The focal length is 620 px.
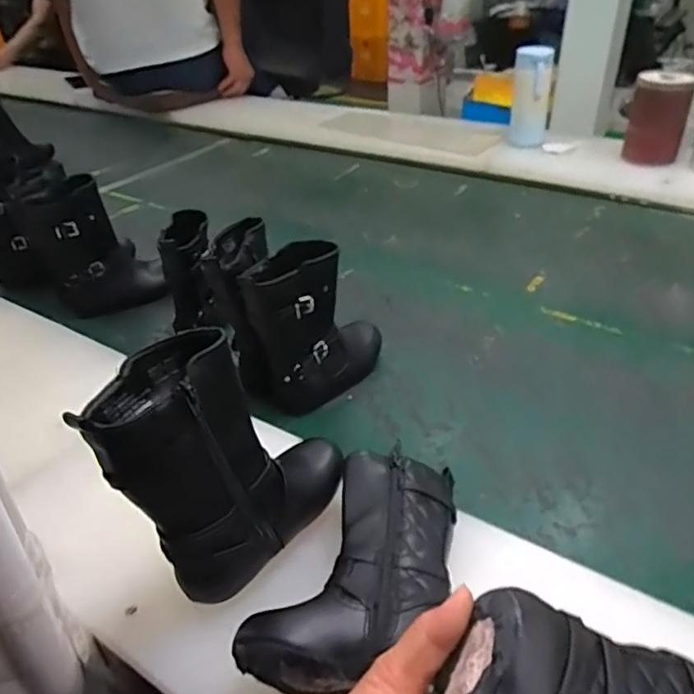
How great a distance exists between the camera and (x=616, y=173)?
1.200 meters

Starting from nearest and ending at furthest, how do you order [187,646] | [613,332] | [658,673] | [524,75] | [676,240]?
[658,673] < [187,646] < [613,332] < [676,240] < [524,75]

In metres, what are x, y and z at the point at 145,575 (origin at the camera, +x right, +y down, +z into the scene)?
(-0.154, 0.175, 0.468)

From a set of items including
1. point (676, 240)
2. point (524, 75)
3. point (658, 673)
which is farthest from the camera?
point (524, 75)

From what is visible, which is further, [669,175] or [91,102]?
[91,102]

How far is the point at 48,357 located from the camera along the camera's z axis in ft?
2.339

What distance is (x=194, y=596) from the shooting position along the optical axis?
0.448 m

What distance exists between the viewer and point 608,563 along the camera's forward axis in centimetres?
53.6

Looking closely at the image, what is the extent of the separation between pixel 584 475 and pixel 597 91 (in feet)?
3.475

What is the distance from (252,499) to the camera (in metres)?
0.440

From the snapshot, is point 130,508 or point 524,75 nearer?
point 130,508

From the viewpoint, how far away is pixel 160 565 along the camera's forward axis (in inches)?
18.45

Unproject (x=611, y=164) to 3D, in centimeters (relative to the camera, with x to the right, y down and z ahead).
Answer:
(52.5, -36.1, 122.2)

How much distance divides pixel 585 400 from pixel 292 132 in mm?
1196

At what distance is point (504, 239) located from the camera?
3.412ft

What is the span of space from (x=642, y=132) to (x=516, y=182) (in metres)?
0.249

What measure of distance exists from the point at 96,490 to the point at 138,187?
1.025 metres

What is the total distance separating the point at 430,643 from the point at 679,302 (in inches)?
29.92

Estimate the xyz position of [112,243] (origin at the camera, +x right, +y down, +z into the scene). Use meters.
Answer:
(-0.338, -0.149, 0.891)

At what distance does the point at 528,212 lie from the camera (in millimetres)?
1131

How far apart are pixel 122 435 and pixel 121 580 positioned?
17.9cm

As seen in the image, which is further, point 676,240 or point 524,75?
point 524,75

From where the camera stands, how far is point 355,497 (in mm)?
480
